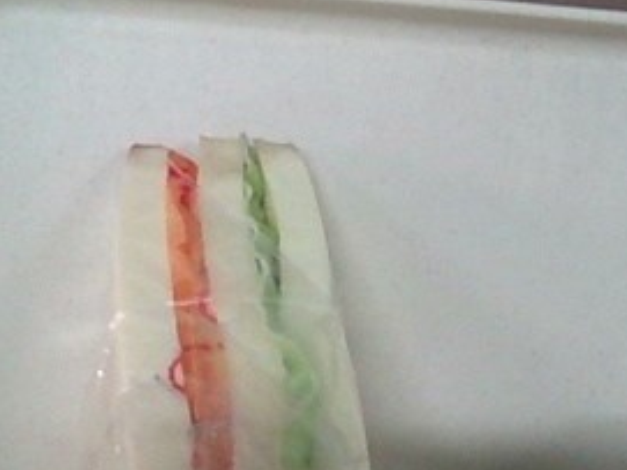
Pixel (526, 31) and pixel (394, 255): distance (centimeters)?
7.0 centimeters.
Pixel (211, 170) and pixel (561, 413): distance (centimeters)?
11.9 centimeters.
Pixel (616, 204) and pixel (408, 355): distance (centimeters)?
6.9 centimeters.
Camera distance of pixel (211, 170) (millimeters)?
190 millimeters.
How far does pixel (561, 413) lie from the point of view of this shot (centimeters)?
24.2 centimeters.
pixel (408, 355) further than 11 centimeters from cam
Yes.
